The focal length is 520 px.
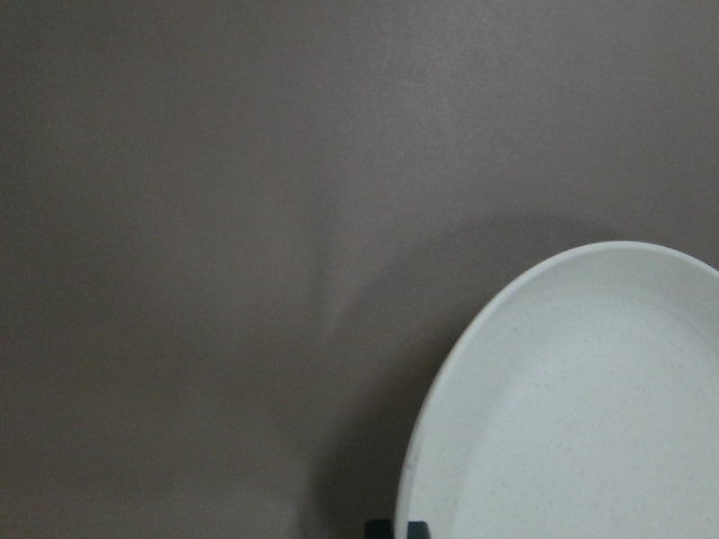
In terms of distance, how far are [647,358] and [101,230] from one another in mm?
209

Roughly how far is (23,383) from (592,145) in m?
0.231

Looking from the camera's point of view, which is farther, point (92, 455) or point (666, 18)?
point (666, 18)

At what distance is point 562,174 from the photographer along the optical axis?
0.219 metres

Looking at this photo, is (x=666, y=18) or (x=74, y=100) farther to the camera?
(x=666, y=18)

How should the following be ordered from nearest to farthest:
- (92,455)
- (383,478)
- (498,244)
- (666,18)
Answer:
(92,455) → (383,478) → (498,244) → (666,18)

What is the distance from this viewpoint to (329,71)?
7.69 inches

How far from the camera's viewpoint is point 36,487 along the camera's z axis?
15.5cm

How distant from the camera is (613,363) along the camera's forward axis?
205mm

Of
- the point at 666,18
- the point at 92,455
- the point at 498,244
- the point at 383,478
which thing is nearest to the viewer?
the point at 92,455

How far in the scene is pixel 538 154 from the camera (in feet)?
0.711

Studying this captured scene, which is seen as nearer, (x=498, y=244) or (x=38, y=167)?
(x=38, y=167)

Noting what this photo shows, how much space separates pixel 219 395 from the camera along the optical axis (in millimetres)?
173

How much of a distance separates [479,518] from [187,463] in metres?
0.099

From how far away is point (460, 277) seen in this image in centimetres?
20.2

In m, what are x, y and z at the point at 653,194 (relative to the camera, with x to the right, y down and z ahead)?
(0.130, -0.034, 0.231)

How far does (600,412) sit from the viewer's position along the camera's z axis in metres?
0.201

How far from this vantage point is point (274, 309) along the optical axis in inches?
7.10

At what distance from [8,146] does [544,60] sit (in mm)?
205

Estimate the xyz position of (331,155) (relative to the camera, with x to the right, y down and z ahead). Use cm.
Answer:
(-1.0, -4.3, 19.2)

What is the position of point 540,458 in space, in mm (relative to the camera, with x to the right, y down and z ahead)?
(65, 67, 189)

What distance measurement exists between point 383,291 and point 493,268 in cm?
4.7

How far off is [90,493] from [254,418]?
2.09 inches
